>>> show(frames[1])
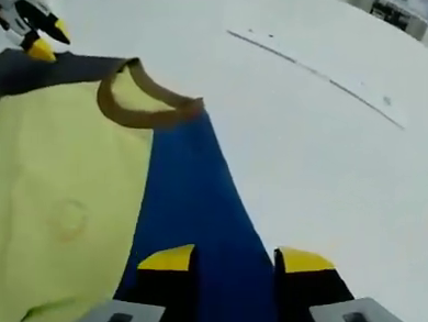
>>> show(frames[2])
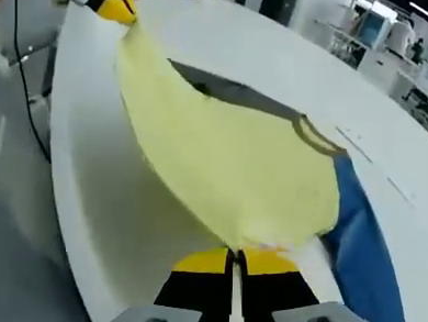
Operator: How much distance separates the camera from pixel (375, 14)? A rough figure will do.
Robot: About 60 in
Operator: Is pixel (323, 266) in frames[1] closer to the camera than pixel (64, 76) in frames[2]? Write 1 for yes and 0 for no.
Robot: 1
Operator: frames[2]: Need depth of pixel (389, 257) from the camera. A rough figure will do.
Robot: About 11 in
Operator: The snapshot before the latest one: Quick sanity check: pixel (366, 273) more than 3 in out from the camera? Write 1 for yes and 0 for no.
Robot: 1
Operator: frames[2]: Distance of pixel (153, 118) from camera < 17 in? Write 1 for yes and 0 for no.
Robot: 1
